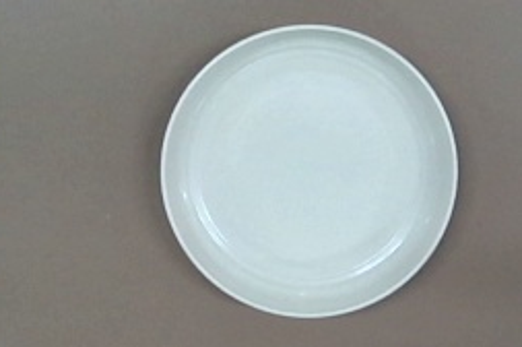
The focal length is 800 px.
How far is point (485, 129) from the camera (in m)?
0.55
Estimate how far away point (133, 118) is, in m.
0.55
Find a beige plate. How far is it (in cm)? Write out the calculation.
Position in the image: (310, 170)
Endpoints: (159, 171), (459, 171)
Apparent size = 459 - 159 = 300 px
True size ≈ 20.1 cm
Depth = focal length × true size / apparent size = 800 × 20.1 / 300 = 53.6 cm
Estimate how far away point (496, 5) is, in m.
0.53
